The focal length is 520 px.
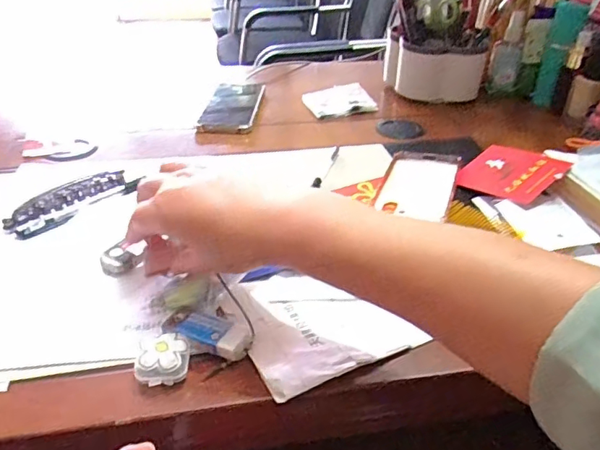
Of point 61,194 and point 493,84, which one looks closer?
point 61,194

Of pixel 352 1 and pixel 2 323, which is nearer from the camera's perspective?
pixel 2 323

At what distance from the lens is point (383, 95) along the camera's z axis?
0.843m

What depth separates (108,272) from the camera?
427 mm

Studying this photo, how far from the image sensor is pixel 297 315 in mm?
385

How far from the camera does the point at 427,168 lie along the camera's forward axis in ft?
1.882

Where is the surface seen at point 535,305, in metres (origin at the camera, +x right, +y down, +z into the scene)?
(0.112, 0.038, 0.244)

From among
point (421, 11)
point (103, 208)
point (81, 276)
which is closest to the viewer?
point (81, 276)

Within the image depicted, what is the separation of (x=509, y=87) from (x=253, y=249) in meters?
0.621

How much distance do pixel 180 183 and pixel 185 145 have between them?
0.320 metres

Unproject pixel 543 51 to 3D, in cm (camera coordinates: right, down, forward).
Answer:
(34.8, -24.7, 73.5)

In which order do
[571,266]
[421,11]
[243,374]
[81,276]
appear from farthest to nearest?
[421,11] → [81,276] → [243,374] → [571,266]

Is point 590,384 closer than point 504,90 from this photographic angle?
Yes

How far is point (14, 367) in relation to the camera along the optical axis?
0.350 metres

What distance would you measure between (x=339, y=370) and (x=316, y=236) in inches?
3.93

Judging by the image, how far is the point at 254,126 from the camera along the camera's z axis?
2.256ft

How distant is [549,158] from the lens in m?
0.544

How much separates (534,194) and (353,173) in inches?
7.32

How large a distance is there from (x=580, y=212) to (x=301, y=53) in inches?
51.50

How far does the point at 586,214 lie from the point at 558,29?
361mm

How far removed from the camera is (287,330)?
1.221ft

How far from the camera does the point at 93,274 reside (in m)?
0.428

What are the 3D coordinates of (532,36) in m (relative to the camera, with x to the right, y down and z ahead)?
(0.336, -0.272, 0.744)
